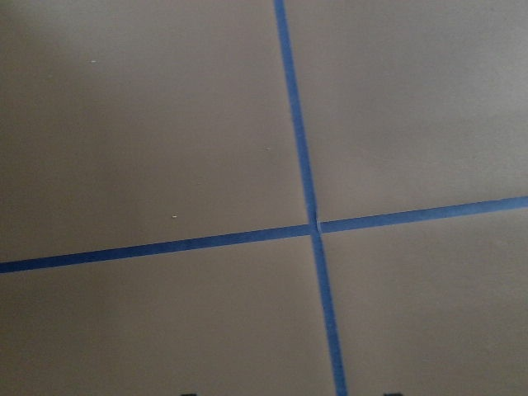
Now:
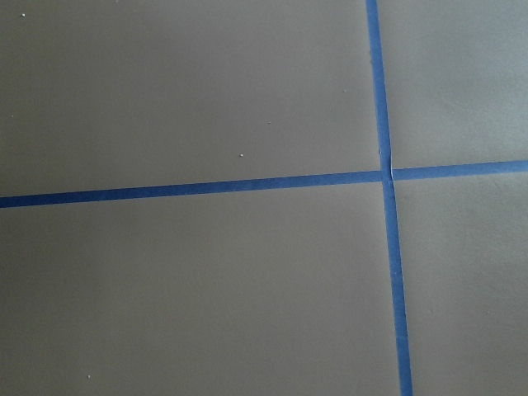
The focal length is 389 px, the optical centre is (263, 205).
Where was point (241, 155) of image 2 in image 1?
[174, 217]
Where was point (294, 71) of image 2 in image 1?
[221, 133]
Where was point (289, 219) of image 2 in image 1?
[223, 276]
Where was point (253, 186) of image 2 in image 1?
[187, 246]
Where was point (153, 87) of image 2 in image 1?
[89, 157]
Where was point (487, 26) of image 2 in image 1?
[402, 79]
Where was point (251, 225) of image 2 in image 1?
[186, 285]
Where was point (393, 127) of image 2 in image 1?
[318, 181]
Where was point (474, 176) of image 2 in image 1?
[400, 225]
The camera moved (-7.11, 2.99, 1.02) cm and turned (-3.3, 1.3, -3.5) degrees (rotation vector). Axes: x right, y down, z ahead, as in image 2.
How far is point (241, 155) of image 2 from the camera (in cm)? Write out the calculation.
Match in image 1: (174, 217)
Lens distortion: small
Corrected for the turn = (174, 217) rotated by (3.3, -1.3, 3.5) degrees = (165, 189)
Shift in x = 165 - 241 = -76 px
Pixels from centre = 165 - 263 = -98 px
Depth = (focal length · move right - pixels from centre · move ahead) / shift = (389 · (-7.11) - (-98) · 1.02) / (-76) = (-2765.79 - (-99.96)) / (-76) = -2665.83 / (-76) = 35.1 cm
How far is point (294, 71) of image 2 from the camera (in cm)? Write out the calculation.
Match in image 1: (221, 133)
Lens distortion: small
Corrected for the turn = (221, 133) rotated by (3.3, -1.3, 3.5) degrees = (217, 107)
Shift in x = 217 - 294 = -77 px
Pixels from centre = 217 - 263 = -46 px
Depth = (focal length · move right - pixels from centre · move ahead) / shift = (389 · (-7.11) - (-46) · 1.02) / (-77) = (-2765.79 - (-46.92)) / (-77) = -2718.87 / (-77) = 35.3 cm
